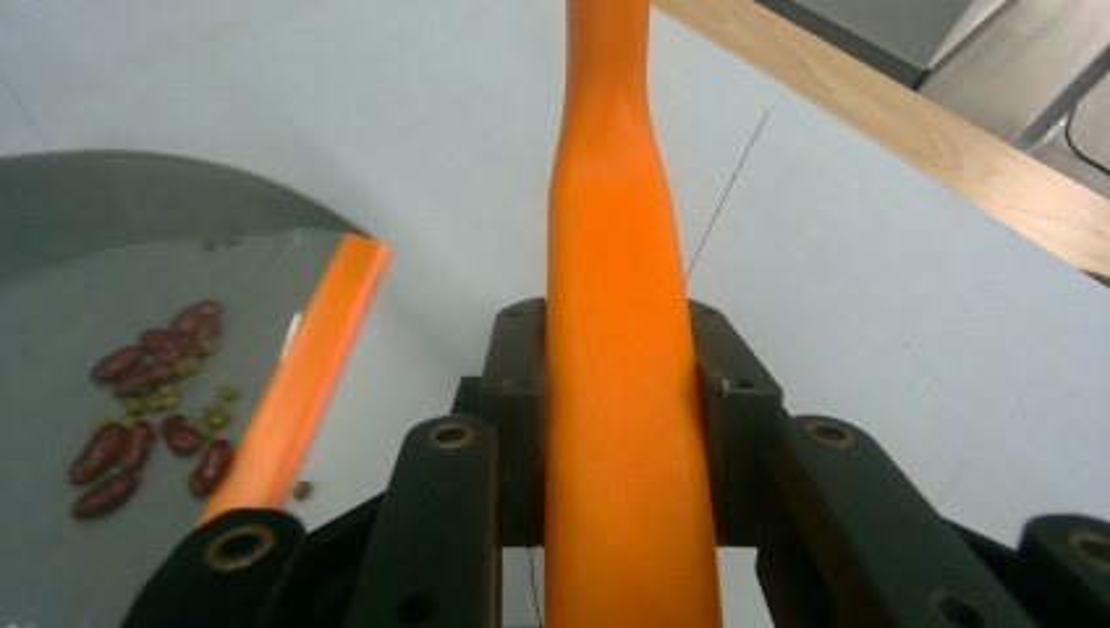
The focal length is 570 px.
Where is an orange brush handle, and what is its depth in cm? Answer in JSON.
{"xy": [629, 542], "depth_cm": 7.1}
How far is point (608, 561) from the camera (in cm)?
7.1
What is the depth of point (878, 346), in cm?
21.4
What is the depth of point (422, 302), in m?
0.20
